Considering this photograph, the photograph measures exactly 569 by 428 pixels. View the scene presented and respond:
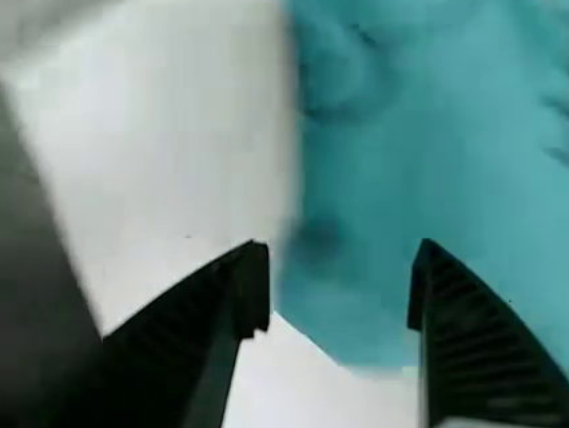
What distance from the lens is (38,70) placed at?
0.32 m

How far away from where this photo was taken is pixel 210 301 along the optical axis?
0.11m

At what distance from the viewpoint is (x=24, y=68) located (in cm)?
32.6

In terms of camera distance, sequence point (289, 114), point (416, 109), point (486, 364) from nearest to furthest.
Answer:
point (486, 364)
point (416, 109)
point (289, 114)

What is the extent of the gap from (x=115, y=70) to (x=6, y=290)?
0.80 metres

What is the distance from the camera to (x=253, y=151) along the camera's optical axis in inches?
11.12

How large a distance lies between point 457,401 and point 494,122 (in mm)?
95

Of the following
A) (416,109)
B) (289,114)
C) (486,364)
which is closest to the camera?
(486,364)

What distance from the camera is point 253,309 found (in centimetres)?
12.6

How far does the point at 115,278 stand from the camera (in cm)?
28.8

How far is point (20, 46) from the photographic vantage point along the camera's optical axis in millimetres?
343

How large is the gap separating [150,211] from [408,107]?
0.17 meters

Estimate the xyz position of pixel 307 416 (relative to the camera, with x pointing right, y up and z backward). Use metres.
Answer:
(0.010, -0.082, -0.253)

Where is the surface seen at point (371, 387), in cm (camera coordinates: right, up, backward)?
(3.5, -7.0, -24.9)

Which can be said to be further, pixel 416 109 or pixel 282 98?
pixel 282 98

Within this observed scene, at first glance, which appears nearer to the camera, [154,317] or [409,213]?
[154,317]

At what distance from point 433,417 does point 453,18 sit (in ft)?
0.36

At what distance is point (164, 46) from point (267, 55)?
56 millimetres

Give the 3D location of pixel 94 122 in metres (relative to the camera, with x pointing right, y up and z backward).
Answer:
(-0.097, 0.047, -0.308)

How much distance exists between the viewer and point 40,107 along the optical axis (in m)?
0.32

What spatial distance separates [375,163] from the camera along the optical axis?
0.531 feet

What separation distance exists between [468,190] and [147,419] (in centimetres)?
10.8

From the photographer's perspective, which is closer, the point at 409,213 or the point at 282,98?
the point at 409,213
